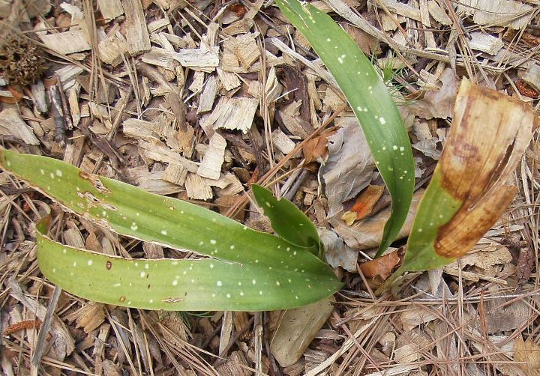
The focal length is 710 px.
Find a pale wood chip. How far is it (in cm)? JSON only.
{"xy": [232, 114], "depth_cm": 51.5}
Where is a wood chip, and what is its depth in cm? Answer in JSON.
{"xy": [166, 155], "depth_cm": 51.4}
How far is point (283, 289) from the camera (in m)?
0.427
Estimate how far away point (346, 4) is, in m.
0.530
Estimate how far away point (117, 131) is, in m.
0.524
